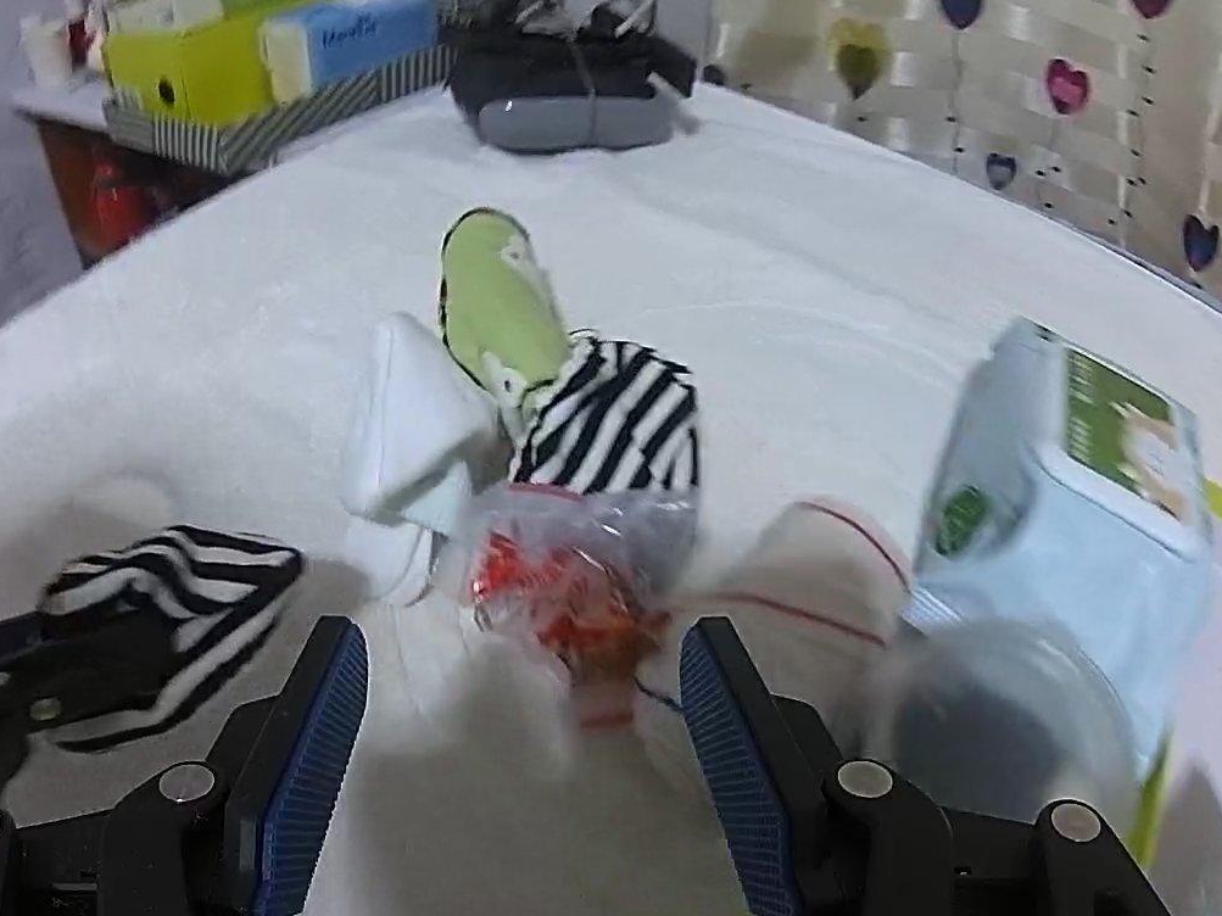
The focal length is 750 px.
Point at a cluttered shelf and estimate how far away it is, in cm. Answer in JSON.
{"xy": [266, 45], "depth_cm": 50.9}
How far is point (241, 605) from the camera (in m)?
0.165
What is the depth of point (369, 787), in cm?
18.3
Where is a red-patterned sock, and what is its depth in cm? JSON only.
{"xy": [810, 609], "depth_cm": 16.4}
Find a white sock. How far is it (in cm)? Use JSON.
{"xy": [412, 435], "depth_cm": 20.2}
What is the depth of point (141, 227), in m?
0.981
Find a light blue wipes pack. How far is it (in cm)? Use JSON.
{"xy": [1070, 508], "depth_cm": 15.7}
